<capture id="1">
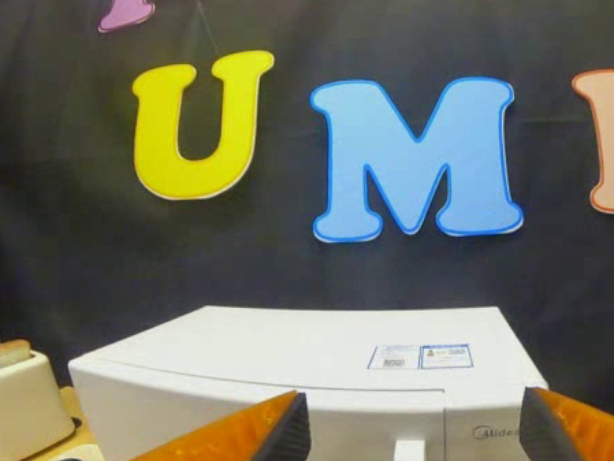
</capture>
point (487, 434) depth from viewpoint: 24 centimeters
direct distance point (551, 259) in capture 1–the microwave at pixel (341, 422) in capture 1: 53 centimeters
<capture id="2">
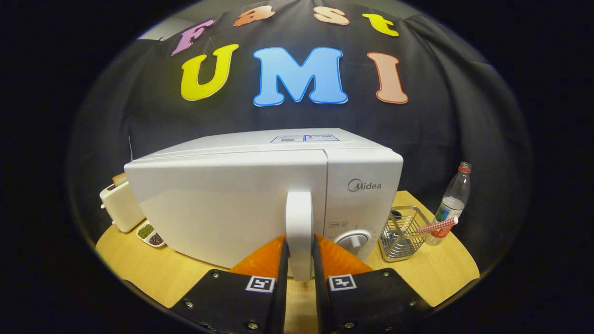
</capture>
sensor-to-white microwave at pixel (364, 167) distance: 12 centimeters
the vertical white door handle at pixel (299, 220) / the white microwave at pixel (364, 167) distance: 7 centimeters
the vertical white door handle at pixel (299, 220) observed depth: 11 centimeters
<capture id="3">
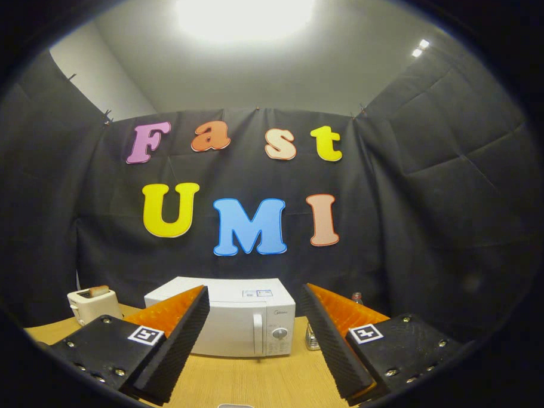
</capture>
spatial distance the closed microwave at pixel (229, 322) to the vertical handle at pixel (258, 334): 8 centimeters
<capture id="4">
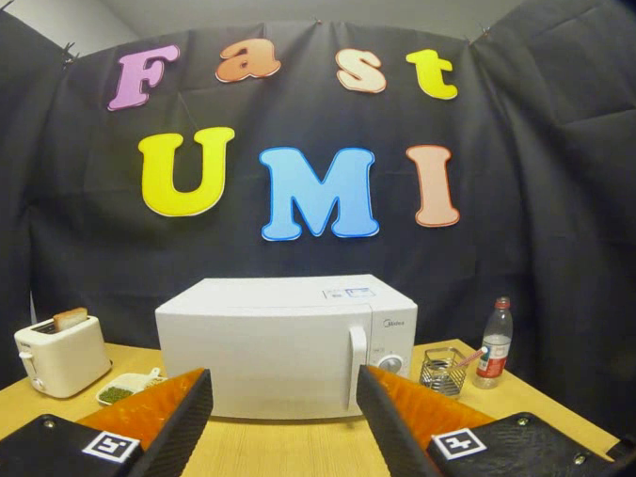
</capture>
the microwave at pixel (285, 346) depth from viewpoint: 42 centimeters
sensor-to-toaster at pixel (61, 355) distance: 40 centimeters
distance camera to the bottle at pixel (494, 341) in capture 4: 48 centimeters
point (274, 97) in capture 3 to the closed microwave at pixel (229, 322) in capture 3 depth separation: 178 centimeters
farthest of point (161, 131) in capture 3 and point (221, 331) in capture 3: point (161, 131) in capture 3
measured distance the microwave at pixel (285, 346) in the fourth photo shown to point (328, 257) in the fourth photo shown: 48 centimeters
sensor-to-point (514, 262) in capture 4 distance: 86 centimeters
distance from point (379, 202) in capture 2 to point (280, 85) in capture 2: 55 centimeters
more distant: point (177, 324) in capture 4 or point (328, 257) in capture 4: point (328, 257) in capture 4
